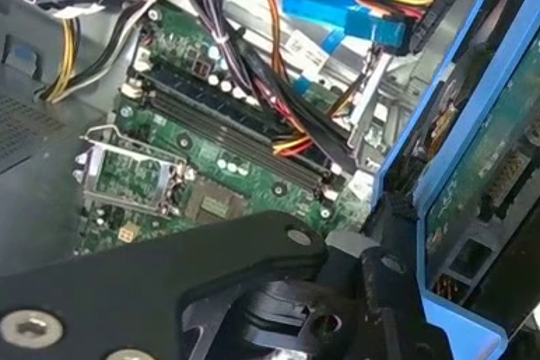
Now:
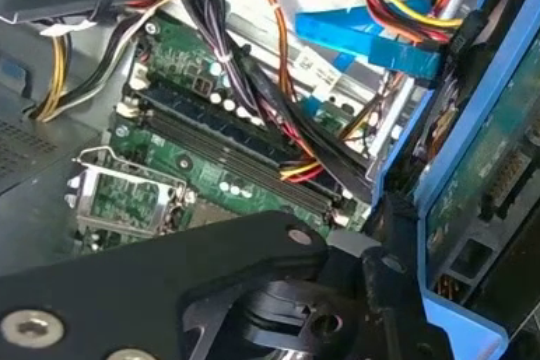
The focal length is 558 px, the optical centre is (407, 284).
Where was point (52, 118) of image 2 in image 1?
[61, 99]
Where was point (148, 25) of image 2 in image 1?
[151, 12]
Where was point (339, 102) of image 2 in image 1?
[328, 85]
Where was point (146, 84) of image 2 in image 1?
[149, 66]
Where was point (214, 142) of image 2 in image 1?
[212, 121]
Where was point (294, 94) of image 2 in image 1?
[286, 76]
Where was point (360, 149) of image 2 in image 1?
[346, 125]
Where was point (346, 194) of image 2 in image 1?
[335, 168]
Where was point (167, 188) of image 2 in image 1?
[168, 165]
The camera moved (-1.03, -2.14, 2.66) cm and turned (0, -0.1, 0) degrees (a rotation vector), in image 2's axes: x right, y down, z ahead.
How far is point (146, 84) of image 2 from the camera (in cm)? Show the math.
Same point in image 1: (149, 66)
Lens distortion: small
Without the rotation = (149, 66) rotated by (0, 0.1, 0) degrees = (150, 66)
Disparity in y = 66 - 84 = -18 px
Pixels from centre = 66 - 284 = -218 px
Depth = (focal length * move down - pixels from centre * move ahead) / disparity = (558 * (-2.14) - (-218) * 2.66) / (-18) = (-1194.12 - (-579.88)) / (-18) = -614.24 / (-18) = 34.1 cm
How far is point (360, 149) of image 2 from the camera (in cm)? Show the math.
Same point in image 1: (346, 125)
Lens distortion: small
Without the rotation = (346, 125) rotated by (0, 0.1, 0) degrees = (347, 125)
Disparity in y = 125 - 149 = -24 px
Pixels from centre = 125 - 284 = -159 px
Depth = (focal length * move down - pixels from centre * move ahead) / disparity = (558 * (-2.14) - (-159) * 2.66) / (-24) = (-1194.12 - (-422.94)) / (-24) = -771.18 / (-24) = 32.1 cm
